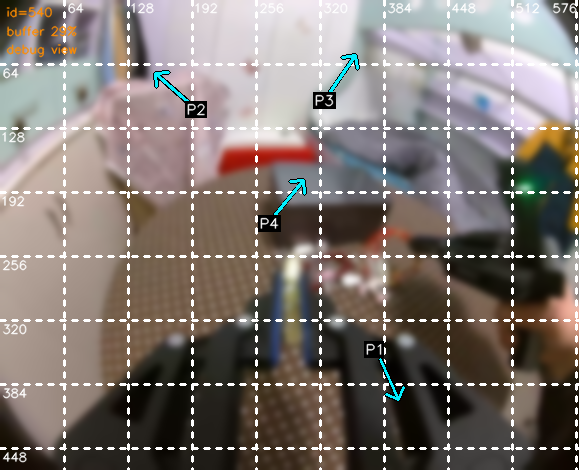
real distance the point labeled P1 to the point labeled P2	67.1 inches.
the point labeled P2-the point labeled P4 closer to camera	The point labeled P4.
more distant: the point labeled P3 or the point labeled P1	The point labeled P3.
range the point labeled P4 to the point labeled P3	68.4 inches.
